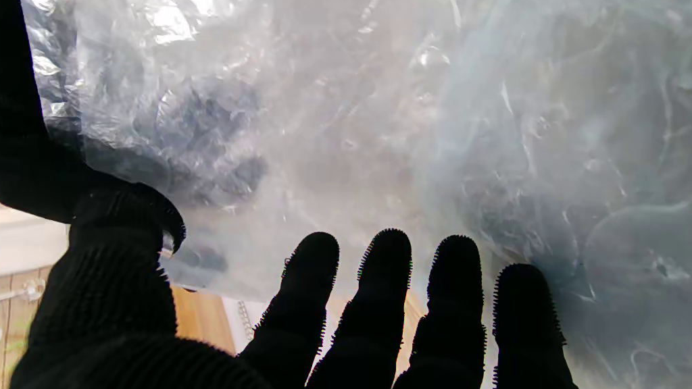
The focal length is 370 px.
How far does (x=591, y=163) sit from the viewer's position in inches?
4.11

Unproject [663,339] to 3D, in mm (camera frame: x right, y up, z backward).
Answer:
(84, -38, -97)

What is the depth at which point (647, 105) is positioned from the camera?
0.292ft

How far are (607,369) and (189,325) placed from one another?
0.44 metres

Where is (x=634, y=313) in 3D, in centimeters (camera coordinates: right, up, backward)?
(8.0, -3.3, -10.3)

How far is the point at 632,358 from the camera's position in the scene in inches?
4.20

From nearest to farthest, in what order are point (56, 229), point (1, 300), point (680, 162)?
1. point (680, 162)
2. point (1, 300)
3. point (56, 229)

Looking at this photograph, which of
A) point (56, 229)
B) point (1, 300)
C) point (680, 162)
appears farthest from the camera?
point (56, 229)

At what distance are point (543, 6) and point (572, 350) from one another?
0.11 m

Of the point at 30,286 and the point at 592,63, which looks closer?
the point at 592,63

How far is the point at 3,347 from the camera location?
1.245ft

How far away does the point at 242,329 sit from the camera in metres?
0.46

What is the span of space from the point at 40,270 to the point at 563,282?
1.831 feet

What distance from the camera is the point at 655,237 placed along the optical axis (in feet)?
0.31

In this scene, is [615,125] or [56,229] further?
[56,229]

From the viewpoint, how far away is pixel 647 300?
3.90 inches

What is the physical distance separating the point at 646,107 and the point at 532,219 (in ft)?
0.16

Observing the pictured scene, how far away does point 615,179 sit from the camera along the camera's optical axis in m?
0.10

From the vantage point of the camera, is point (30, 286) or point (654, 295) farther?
point (30, 286)

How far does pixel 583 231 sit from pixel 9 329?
0.54m

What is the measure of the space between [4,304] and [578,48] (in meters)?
0.57

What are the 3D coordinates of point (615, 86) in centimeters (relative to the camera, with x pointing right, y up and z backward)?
(6.8, 2.7, -9.4)

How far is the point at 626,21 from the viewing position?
8.9 centimetres
